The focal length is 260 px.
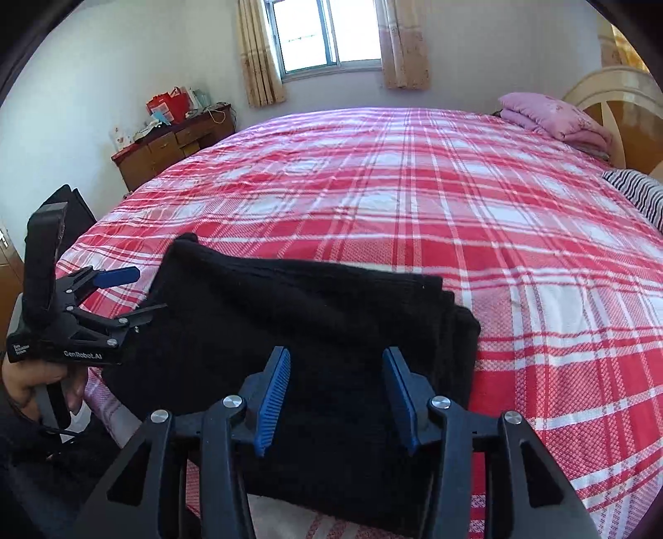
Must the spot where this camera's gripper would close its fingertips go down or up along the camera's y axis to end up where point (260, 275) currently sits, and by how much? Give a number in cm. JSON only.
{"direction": "up", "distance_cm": 4.3}

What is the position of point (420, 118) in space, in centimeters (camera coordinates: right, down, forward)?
(32.8, -63.4, 78.0)

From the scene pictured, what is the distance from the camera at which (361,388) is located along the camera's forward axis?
0.382 feet

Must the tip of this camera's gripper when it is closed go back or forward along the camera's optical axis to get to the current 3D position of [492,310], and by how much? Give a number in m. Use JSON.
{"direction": "forward", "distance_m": 0.025}

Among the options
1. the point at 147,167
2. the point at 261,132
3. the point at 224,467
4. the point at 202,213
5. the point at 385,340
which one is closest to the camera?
the point at 224,467

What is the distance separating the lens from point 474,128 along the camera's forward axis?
25.19 inches

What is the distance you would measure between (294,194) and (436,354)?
315 mm

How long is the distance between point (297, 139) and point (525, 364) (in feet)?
2.462

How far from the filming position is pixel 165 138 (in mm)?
1446

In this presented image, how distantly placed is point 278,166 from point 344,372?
0.468m

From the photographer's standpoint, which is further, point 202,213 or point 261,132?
point 261,132

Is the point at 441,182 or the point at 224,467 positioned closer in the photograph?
the point at 224,467

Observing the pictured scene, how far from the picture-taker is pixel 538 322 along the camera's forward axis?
0.133 m

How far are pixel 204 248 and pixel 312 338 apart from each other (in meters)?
0.130

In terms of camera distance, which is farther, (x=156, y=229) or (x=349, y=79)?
(x=349, y=79)

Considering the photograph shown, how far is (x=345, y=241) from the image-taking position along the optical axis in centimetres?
24.2

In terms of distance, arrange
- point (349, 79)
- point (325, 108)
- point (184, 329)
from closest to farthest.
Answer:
1. point (184, 329)
2. point (349, 79)
3. point (325, 108)

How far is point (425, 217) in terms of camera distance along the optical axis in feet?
0.859

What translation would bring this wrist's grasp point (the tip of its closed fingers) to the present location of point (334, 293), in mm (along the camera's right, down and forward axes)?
(-1, -32, 14)

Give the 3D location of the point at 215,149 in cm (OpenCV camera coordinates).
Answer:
(-42.5, -48.8, 74.7)

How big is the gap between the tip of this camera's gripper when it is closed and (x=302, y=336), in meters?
0.022

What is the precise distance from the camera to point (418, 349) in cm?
12.1

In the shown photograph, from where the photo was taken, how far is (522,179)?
1.089 feet

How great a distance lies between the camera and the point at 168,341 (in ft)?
0.482

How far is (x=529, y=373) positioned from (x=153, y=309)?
26.2 cm

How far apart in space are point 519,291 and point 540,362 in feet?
0.201

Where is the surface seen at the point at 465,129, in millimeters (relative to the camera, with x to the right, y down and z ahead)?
(420, -496, 623)
